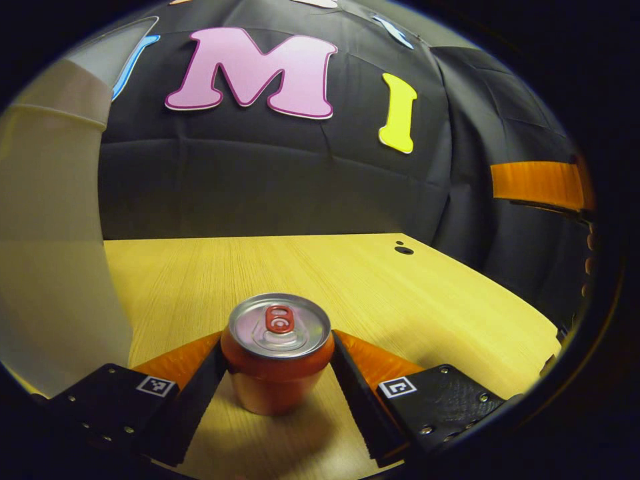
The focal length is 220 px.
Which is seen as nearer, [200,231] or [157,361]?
[157,361]

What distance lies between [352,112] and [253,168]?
0.291 meters

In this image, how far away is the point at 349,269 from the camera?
407 millimetres

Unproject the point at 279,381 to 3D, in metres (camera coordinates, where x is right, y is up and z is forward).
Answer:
(-0.016, -0.080, 0.083)

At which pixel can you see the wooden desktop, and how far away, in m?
(265,267), 0.368 m

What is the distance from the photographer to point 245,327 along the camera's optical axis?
3.84 inches

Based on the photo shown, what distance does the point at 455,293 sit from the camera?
0.363m

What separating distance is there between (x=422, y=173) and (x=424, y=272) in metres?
0.372

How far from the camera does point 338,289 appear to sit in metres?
0.336

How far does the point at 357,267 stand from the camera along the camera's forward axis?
41.8cm

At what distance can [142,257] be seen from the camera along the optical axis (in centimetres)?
31.0

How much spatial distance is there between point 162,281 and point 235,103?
16.05 inches

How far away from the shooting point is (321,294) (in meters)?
0.316

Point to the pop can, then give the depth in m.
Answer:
(278, 353), 0.087 m

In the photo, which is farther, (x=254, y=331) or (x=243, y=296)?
(x=243, y=296)

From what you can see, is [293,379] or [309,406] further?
[309,406]

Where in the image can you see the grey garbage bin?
(41, 247)

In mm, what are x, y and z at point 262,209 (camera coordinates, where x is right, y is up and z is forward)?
(-127, 80, 461)

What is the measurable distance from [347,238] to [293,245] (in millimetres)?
165

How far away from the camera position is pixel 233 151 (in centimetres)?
37.3
